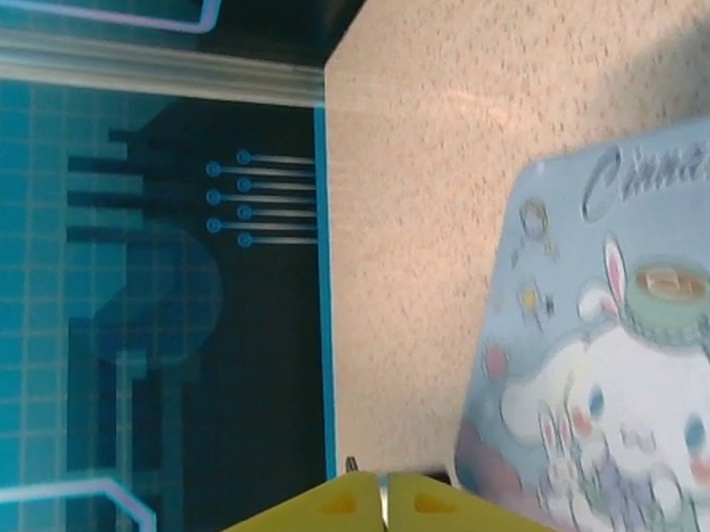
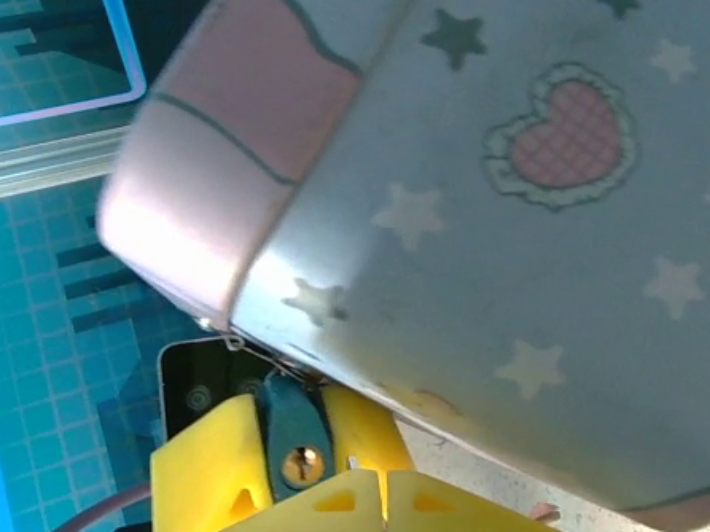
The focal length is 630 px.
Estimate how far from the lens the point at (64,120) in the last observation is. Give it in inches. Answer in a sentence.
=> The camera sees the point at (64,120) in the last observation at a depth of 29.9 in.
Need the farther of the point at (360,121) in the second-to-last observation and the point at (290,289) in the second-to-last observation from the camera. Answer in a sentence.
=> Between the point at (360,121) in the second-to-last observation and the point at (290,289) in the second-to-last observation, the more distant from the lens is the point at (290,289) in the second-to-last observation.
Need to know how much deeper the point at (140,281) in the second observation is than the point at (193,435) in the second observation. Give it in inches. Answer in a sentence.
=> Relative to the camera, the point at (140,281) in the second observation is deeper than the point at (193,435) in the second observation by 25.8 in.
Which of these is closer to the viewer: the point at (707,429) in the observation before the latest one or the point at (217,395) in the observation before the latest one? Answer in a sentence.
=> Depth-wise, of the point at (707,429) in the observation before the latest one and the point at (217,395) in the observation before the latest one, the nearer is the point at (707,429) in the observation before the latest one.
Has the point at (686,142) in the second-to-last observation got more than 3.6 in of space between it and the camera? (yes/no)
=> yes
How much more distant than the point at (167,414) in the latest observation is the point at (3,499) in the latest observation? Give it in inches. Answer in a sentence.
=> Depth-wise, the point at (3,499) in the latest observation exceeds the point at (167,414) in the latest observation by 19.2 in.
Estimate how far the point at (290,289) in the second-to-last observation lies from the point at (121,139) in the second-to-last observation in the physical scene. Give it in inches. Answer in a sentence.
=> The segment joining the point at (121,139) in the second-to-last observation and the point at (290,289) in the second-to-last observation has a length of 11.0 in.
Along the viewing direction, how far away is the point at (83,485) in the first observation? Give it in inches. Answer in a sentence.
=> The depth at the point at (83,485) in the first observation is 28.1 in.
